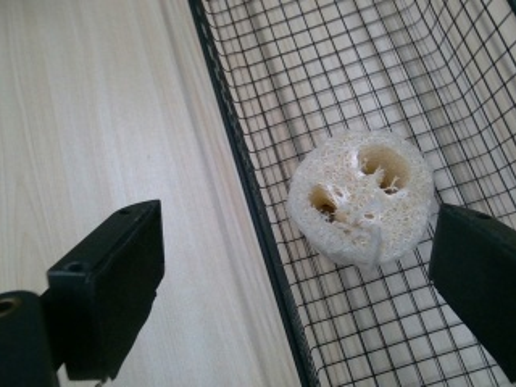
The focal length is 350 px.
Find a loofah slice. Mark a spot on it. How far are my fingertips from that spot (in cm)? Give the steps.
Where the fingertips would meet: pixel (289, 213), depth ≈ 11.2 cm
Loofah slice: pixel (360, 194), depth ≈ 15.1 cm
Forward = object depth − fingertip depth = 15.1 − 11.2 = 3.9 cm
Right of the fingertips ≈ 3.3 cm
Down from the fingertips ≈ -0.6 cm
Distance = √(forward² + right² + down²) = √(3.9² + 3.3² + (-0.6)²) = 5.1 cm
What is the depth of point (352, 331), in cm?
21.4
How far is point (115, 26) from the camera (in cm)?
28.1
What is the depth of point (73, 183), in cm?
25.8
